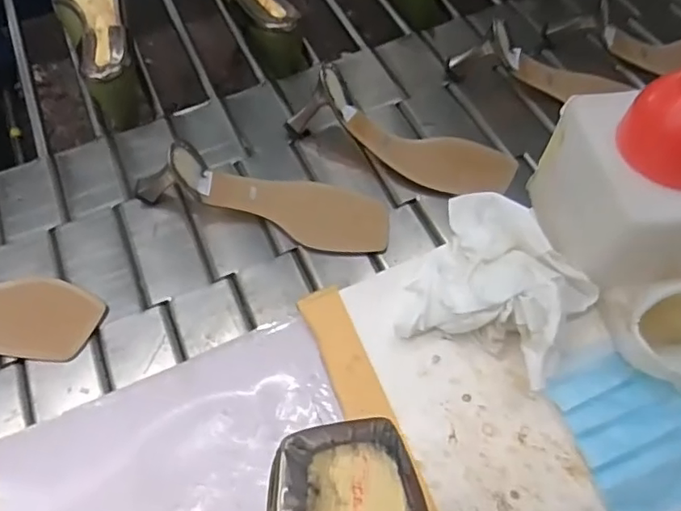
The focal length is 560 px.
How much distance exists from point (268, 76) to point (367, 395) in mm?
417

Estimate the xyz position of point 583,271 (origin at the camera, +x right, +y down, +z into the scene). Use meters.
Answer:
(0.177, 0.012, 0.412)

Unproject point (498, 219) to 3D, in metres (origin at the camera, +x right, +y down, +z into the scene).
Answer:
(0.129, -0.029, 0.459)

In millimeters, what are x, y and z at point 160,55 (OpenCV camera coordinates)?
(-299, -332, 937)

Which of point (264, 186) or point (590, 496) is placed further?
point (264, 186)

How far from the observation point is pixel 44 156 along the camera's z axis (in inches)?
23.62

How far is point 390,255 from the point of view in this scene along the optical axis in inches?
20.94

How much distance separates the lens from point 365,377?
41.3 cm

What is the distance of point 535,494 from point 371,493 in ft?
0.654

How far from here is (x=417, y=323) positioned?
41.0cm

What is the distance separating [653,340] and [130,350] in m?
0.429

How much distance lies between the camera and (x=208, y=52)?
907 mm

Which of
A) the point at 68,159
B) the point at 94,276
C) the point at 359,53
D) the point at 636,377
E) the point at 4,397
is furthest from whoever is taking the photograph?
the point at 359,53

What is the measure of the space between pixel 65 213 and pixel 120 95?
0.476 ft

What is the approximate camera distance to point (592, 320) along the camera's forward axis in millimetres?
431

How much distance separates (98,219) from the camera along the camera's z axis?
0.561 meters

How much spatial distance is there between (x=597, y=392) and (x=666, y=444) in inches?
2.00

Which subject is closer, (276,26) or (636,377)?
(636,377)

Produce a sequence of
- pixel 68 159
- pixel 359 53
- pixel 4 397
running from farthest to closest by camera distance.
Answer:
1. pixel 359 53
2. pixel 68 159
3. pixel 4 397

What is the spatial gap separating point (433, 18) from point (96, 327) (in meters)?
0.517

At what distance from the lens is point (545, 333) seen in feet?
1.258

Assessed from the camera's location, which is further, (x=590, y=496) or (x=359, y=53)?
(x=359, y=53)

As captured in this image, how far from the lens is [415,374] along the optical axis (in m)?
0.412
